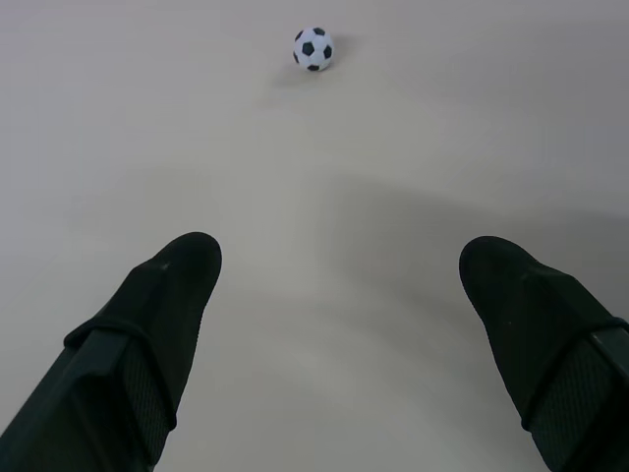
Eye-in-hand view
Q: Can you tell me whether the spot at pixel (320, 96) or the spot at pixel (149, 375) is closer to the camera? Tell me briefly.
A: Should be the spot at pixel (149, 375).
Q: is the spot at pixel (541, 438) more distant from the lens than the spot at pixel (293, 89)
A: no
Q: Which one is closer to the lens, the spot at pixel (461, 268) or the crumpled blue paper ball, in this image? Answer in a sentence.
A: I can't find the crumpled blue paper ball in this picture.
Q: Where in the image can you see the soccer ball?
A: (314, 49)
